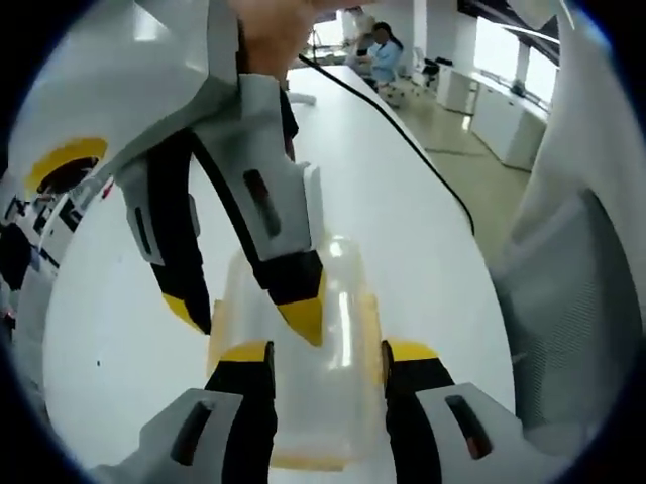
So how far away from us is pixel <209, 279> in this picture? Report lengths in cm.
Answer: 23.7 cm
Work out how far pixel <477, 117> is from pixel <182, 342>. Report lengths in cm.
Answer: 328.7 cm
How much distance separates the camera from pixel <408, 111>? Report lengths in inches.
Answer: 97.0 in
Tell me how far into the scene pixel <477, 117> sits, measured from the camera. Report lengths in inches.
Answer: 76.3 in
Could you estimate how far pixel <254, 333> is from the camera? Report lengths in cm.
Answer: 19.9 cm
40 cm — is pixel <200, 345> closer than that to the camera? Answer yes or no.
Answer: yes
